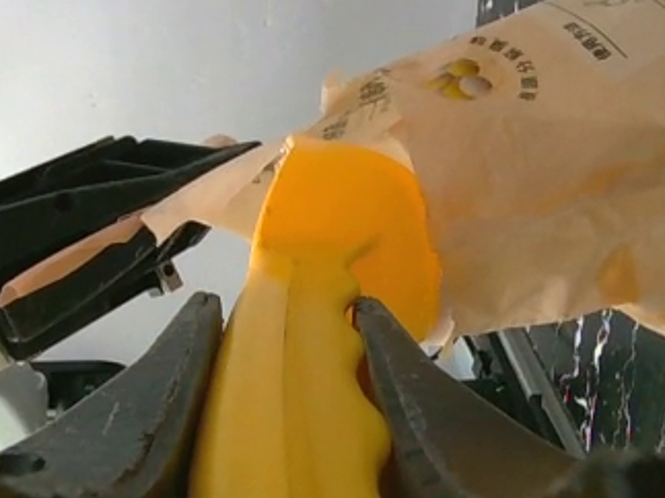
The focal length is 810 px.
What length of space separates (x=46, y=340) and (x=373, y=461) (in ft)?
0.86

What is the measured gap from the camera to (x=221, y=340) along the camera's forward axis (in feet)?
0.41

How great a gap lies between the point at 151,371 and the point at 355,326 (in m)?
0.04

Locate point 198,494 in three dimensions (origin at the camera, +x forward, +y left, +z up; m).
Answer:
(0.084, 0.014, -0.025)

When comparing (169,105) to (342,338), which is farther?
(169,105)

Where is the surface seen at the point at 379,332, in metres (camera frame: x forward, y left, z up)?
(0.124, -0.007, -0.013)

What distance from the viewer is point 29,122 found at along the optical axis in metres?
0.88

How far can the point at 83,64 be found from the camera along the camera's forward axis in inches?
33.51

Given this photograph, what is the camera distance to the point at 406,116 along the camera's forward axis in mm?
216

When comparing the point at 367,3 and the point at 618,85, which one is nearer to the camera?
the point at 618,85

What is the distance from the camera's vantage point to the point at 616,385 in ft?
1.79

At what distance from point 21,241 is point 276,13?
1.891ft

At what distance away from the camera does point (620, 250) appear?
0.23 meters

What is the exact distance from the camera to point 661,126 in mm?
224

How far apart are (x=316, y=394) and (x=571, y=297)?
14.4cm

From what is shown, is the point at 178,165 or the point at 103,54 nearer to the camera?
the point at 178,165

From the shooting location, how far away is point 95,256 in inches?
12.41

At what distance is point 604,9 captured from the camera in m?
0.24

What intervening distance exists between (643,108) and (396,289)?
93 millimetres

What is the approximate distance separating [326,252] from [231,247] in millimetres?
815

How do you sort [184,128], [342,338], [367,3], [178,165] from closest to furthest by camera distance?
[342,338], [178,165], [367,3], [184,128]

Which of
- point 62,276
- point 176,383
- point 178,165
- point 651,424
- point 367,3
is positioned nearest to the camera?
point 176,383

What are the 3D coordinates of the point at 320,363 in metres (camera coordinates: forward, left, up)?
(0.112, 0.002, -0.016)
